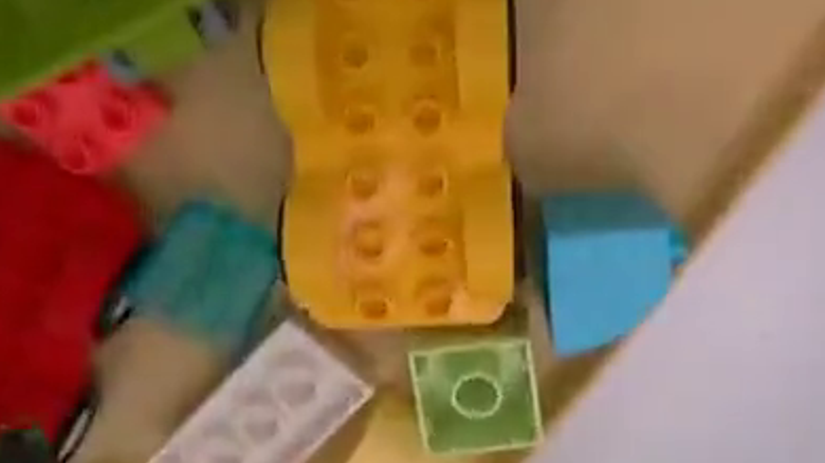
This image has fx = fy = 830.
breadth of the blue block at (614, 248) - 32 mm
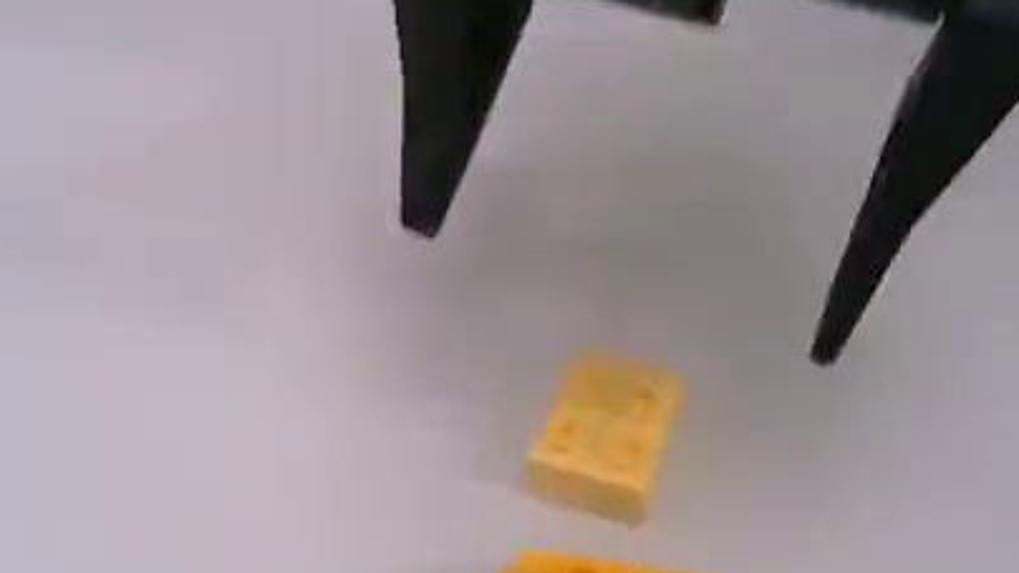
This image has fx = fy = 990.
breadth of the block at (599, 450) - 31 mm
